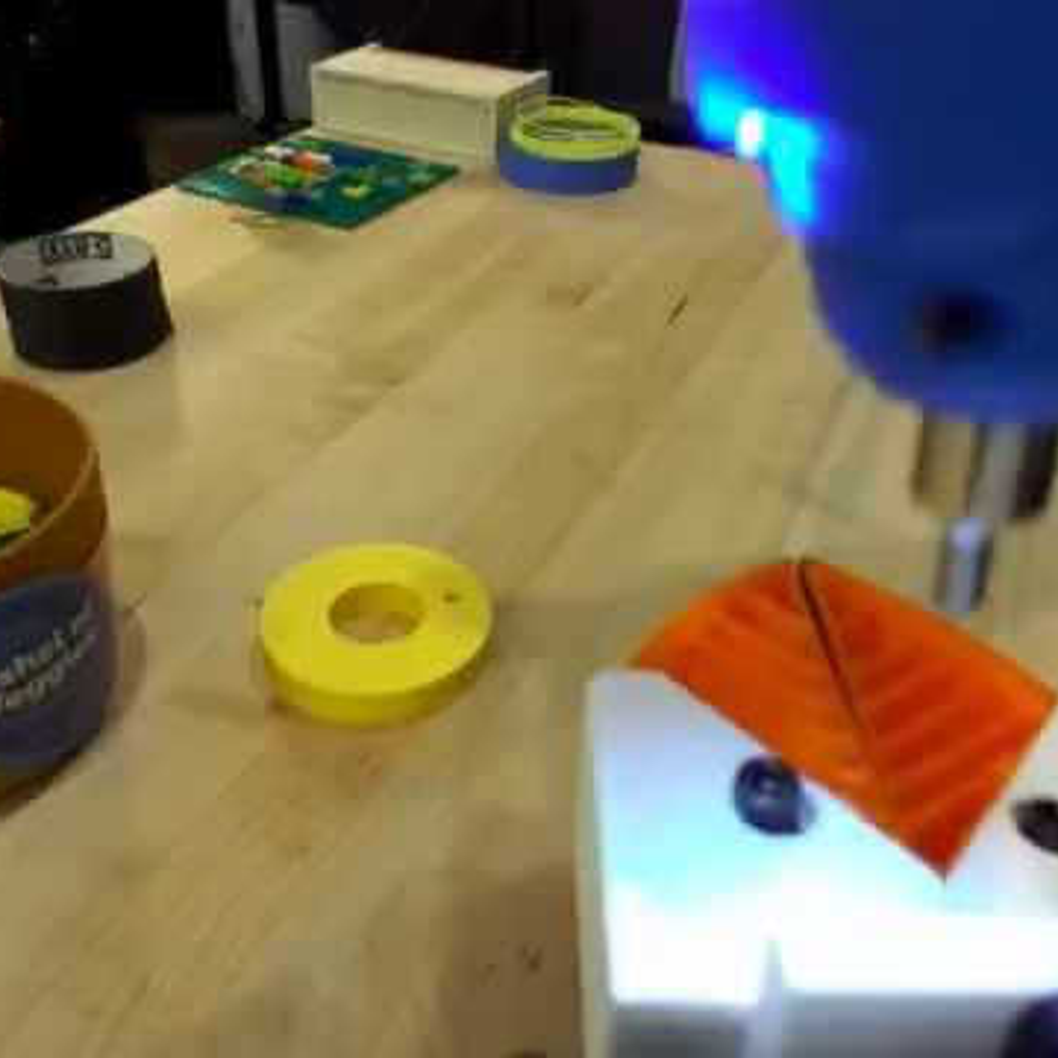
[request] Planning a pinch grasp: is the black tape roll at (80, 277) narrower than the 66 mm finger gap? (yes/no)
[reply] no
[request] I need to know which is nearer the camera, the circuit board at (307, 177) or the black tape roll at (80, 277).
[reply] That's the black tape roll.
